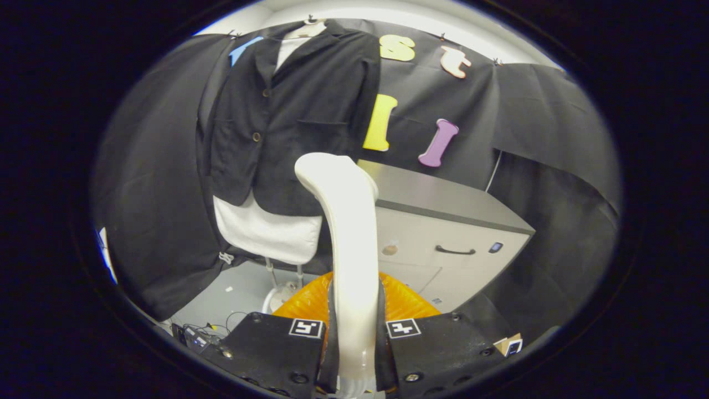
Let me check the distance from the black jacket at column 293, row 110 to the garment steamer at column 346, row 231. Report lengths in cm. -> 34.8
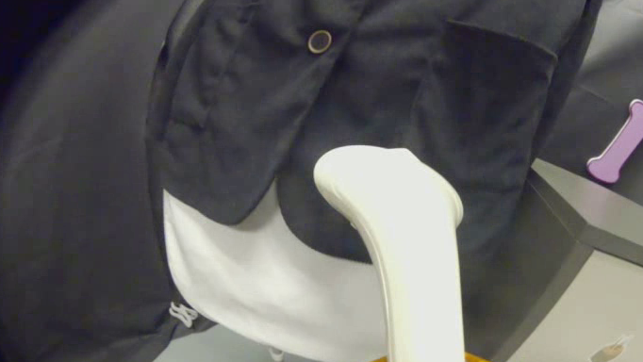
Let me check the distance from the dark charcoal button-front jacket at column 387, row 52 to the grey-topped cream cabinet at column 633, row 306. Report lengths in cm. -> 29.6
